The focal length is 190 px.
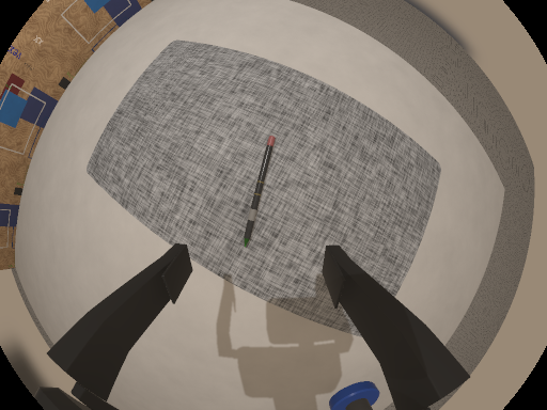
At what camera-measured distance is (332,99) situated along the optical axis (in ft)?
0.73

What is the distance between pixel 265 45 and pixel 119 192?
317mm

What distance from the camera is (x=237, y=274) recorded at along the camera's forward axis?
0.21 m

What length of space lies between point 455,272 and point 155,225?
0.48 meters

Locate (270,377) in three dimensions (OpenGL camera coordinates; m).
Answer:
(-0.004, -0.252, -0.199)

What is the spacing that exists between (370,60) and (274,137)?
24.0 centimetres

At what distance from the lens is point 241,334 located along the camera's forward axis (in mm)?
205

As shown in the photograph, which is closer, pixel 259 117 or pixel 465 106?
pixel 259 117

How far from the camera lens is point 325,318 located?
0.671 feet

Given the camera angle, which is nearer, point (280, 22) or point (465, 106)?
point (280, 22)

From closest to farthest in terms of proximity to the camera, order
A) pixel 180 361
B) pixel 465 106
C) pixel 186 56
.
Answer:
pixel 180 361
pixel 186 56
pixel 465 106

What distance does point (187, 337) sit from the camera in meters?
0.20

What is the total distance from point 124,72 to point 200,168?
300 millimetres

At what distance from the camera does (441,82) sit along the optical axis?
48.31 inches

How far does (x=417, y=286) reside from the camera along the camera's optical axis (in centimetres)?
21.0

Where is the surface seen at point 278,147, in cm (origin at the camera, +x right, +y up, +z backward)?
(0.6, 6.7, -21.7)

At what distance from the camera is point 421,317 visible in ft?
0.68

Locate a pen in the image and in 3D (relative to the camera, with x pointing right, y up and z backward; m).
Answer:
(259, 189), at (-0.016, 0.017, -0.206)
